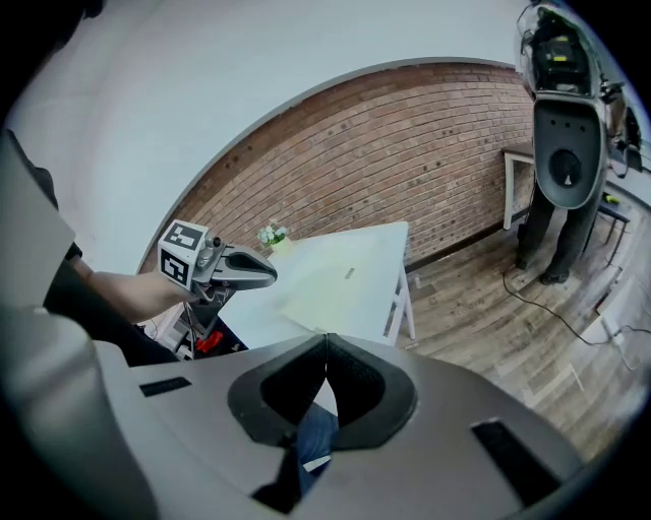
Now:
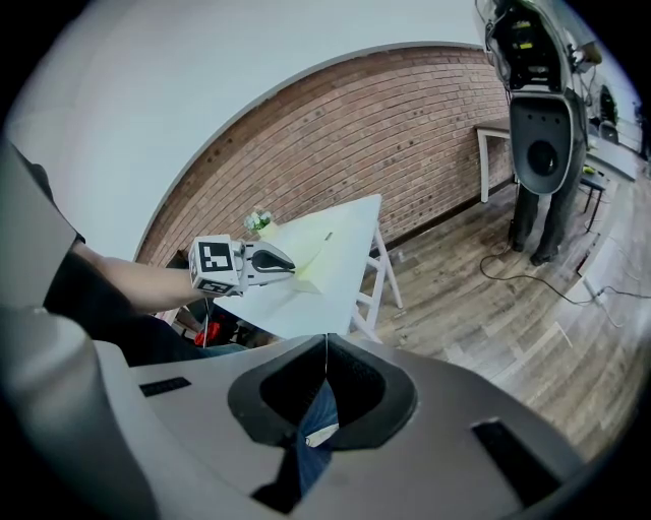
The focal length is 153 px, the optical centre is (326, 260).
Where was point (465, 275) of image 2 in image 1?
[483, 309]
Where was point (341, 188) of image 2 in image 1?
[361, 207]
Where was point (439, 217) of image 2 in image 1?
[460, 243]
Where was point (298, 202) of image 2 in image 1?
[315, 218]
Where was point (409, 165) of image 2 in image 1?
[434, 187]
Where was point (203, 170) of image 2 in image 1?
[221, 175]
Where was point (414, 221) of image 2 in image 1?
[434, 246]
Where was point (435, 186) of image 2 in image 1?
[459, 210]
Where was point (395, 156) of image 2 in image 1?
[420, 177]
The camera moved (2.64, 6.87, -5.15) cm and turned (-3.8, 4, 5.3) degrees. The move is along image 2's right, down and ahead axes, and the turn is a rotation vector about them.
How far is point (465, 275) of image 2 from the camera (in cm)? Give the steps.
Match in image 1: (483, 309)
Lens distortion: too large to triangulate
Depth by eye ≈ 86.6 cm
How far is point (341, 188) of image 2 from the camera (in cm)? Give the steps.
Match in image 1: (361, 207)
Lens distortion: small
Without the rotation = (361, 207) rotated by (3.8, -4, -5.3) degrees = (345, 194)
Shift in y = 194 - 188 = 6 px, too small to triangulate
Depth by eye ≈ 101.7 cm
